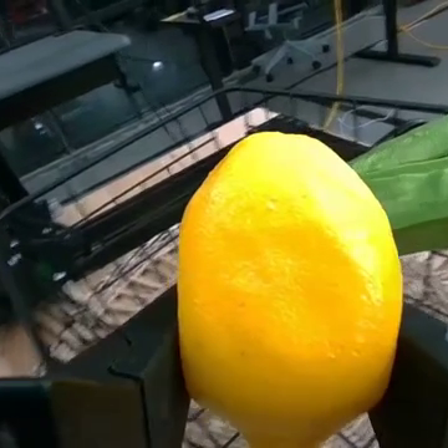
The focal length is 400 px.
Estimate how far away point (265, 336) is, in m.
0.070
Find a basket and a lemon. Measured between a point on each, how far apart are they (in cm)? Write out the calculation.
Basket: at (86, 265), depth ≈ 40.2 cm
Lemon: at (288, 288), depth ≈ 7.1 cm
Gap across the image ≈ 16.2 cm
Depth gap = 40.2 - 7.1 = 33.1 cm
Total distance = √(gap across the image² + depth gap²) = √(16.2² + 33.1²) = 36.9 cm
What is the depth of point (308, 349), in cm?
6.9
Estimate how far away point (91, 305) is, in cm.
36.1
